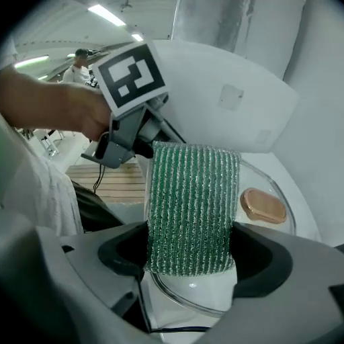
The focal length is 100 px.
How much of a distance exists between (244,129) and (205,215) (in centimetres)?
30.3

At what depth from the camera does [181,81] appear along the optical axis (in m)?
0.17

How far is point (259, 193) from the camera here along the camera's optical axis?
0.10m

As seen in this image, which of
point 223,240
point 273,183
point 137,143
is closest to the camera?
point 223,240

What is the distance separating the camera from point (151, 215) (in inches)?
3.01

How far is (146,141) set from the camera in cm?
13.4

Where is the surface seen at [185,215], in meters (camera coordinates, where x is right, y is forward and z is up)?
(0.010, 0.076, -0.034)

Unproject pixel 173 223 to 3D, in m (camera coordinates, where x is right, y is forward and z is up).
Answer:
(0.000, 0.076, -0.041)

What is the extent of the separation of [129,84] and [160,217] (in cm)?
12.4

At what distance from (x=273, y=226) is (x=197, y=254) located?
21.5 centimetres

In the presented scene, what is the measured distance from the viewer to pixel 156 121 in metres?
0.12

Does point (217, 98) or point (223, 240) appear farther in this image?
point (217, 98)

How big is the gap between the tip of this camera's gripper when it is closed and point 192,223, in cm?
3.4

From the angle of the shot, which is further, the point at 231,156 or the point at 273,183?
the point at 273,183

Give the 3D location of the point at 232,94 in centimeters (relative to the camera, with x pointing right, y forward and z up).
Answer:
(13.3, 17.6, 18.3)

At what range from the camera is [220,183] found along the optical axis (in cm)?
7.6

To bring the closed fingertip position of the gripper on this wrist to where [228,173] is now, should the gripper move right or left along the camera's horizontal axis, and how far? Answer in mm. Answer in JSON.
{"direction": "right", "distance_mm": 35}

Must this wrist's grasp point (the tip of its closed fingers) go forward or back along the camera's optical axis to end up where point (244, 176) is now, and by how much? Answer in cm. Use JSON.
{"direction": "forward", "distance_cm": 9.9}

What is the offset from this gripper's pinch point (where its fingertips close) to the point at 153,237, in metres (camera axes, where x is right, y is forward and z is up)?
(-0.028, -0.031, 0.000)

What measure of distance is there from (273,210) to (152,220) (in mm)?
134

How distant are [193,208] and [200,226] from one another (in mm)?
17

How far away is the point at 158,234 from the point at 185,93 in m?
0.25

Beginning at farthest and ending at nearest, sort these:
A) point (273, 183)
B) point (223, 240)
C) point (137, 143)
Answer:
point (273, 183)
point (137, 143)
point (223, 240)

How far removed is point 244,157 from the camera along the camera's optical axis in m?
0.24

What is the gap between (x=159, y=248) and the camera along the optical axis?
0.07 metres

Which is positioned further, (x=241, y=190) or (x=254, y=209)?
(x=241, y=190)

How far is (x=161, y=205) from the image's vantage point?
79mm
